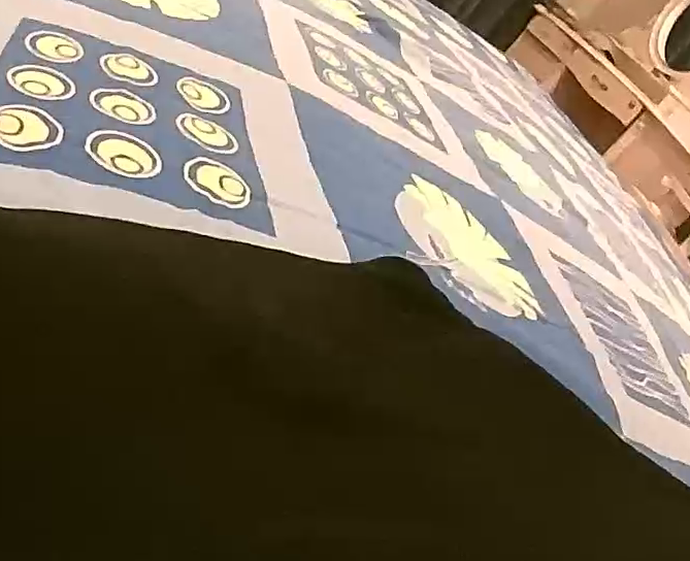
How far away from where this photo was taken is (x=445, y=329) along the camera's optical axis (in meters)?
0.28

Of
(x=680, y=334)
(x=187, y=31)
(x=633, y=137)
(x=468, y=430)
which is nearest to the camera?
(x=468, y=430)

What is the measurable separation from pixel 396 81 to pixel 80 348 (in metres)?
0.58

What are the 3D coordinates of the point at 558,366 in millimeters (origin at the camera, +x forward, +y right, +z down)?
(390, 138, 50)

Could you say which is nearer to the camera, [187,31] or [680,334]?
[187,31]

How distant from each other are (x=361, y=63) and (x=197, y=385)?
531 millimetres

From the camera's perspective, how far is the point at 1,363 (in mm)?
132

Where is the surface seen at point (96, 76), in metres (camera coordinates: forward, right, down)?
(0.308, -0.126, -0.114)

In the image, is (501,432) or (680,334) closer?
(501,432)

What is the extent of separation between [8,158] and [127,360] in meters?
0.12

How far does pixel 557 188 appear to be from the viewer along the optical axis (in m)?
0.80

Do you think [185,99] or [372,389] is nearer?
[372,389]

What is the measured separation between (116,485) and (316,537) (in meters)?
0.06

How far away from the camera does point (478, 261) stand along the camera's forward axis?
1.389 ft

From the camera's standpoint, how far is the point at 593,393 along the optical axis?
40.1 centimetres

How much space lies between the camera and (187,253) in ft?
0.66

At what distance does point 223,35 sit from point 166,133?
0.648 ft

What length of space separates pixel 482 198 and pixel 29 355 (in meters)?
0.46

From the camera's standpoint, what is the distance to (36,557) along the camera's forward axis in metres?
0.11

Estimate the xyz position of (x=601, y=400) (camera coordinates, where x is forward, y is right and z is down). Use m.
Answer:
(0.404, 0.178, 0.074)

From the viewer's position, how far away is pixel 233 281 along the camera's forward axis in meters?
0.21

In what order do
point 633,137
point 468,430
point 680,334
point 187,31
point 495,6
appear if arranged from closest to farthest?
1. point 468,430
2. point 187,31
3. point 680,334
4. point 633,137
5. point 495,6

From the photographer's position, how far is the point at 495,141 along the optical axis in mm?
742
